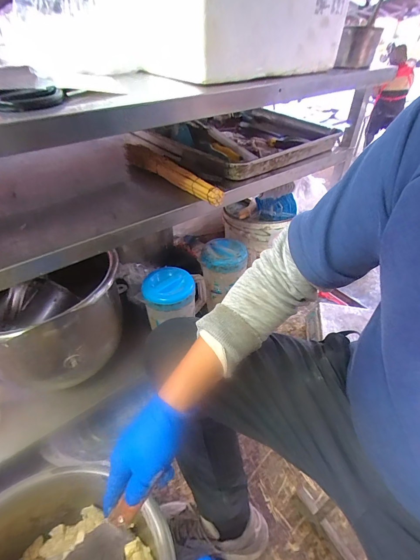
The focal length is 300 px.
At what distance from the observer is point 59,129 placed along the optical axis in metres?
0.346

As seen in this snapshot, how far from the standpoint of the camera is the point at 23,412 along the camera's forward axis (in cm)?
67.6

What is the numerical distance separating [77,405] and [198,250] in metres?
0.589

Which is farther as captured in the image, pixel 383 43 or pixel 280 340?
pixel 383 43

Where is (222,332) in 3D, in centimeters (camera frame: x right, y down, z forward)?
(1.6, 6.5, 36.8)

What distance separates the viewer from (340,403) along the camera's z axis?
429 mm

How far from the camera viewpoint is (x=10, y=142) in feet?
1.078

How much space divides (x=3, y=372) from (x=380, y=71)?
3.468 ft

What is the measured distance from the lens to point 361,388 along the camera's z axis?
14.23 inches

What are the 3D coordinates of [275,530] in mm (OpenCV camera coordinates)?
(146, 558, 659)

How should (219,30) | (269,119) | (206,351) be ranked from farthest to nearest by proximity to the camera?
(269,119) → (219,30) → (206,351)

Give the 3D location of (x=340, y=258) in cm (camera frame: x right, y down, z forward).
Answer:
(14.3, -2.3, 32.3)

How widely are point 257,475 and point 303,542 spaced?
152mm

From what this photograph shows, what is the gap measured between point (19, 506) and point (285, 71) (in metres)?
0.912

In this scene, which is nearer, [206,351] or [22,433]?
[206,351]

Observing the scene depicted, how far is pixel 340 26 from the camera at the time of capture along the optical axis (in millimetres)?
569

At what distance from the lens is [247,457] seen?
0.771 m

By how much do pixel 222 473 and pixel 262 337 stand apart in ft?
1.068

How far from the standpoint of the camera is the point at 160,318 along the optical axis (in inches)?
28.04

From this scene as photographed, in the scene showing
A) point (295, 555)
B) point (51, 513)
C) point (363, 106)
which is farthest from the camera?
point (363, 106)

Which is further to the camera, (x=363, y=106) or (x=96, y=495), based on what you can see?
(x=363, y=106)

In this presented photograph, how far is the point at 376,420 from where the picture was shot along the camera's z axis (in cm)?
33.2

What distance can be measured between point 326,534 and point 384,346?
23.67 inches
